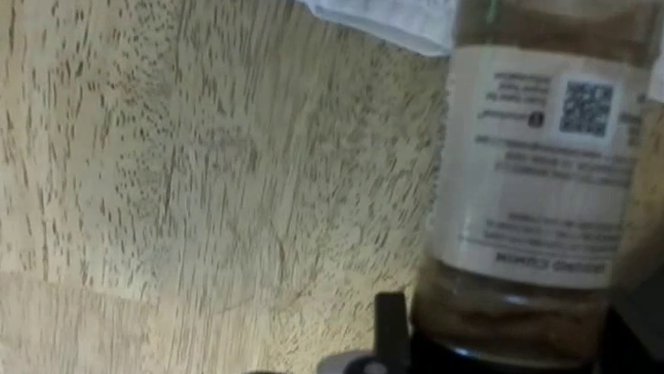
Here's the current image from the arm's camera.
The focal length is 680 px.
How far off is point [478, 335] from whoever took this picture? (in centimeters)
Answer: 13.5
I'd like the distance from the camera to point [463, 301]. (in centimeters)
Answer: 13.6
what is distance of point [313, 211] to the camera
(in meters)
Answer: 0.276
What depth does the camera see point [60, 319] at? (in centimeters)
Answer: 32.3
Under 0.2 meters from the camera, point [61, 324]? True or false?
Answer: false
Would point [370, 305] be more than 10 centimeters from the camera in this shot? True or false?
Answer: true
